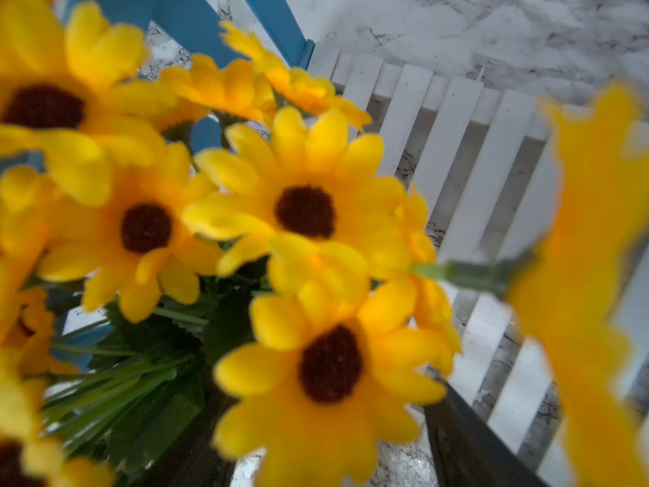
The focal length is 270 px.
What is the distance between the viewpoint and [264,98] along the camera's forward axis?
7.3cm

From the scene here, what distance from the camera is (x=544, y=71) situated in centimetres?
16.8

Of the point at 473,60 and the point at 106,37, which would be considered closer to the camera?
the point at 106,37

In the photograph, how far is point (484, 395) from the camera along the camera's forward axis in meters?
0.173

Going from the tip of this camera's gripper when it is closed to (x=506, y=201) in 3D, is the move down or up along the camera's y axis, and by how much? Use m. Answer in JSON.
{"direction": "up", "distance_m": 0.074}

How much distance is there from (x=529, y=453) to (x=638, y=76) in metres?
0.217

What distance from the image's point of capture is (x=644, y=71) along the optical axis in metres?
0.155

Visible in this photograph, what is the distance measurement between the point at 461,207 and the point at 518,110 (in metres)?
0.062

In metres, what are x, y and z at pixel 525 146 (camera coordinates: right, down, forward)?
(0.120, -0.054, 0.161)

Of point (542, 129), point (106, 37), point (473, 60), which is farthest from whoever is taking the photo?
point (473, 60)

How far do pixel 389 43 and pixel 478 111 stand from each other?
0.262ft

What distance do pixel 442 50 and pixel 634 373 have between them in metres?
0.211

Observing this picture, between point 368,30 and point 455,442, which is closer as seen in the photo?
point 455,442

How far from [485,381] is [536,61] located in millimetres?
192

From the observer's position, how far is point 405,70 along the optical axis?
179 millimetres

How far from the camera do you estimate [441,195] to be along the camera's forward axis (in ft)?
0.578

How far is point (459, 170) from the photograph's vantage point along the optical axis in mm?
173

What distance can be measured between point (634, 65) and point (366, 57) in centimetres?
15.8

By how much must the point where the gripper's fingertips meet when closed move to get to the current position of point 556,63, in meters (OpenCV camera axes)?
(0.143, -0.154, 0.071)

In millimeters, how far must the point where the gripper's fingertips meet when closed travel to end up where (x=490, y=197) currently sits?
143

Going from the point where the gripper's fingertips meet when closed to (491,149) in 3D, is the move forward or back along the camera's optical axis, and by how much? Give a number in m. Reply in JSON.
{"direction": "forward", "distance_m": 0.068}

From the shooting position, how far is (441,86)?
0.572 ft

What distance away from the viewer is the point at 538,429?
0.531 ft

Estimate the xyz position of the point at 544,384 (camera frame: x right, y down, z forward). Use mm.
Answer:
(132, 78, 161)

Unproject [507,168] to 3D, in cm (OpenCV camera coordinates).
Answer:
(11.0, -4.2, 16.1)

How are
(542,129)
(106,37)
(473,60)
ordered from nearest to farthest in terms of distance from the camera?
(106,37), (542,129), (473,60)

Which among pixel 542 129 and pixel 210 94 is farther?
pixel 542 129
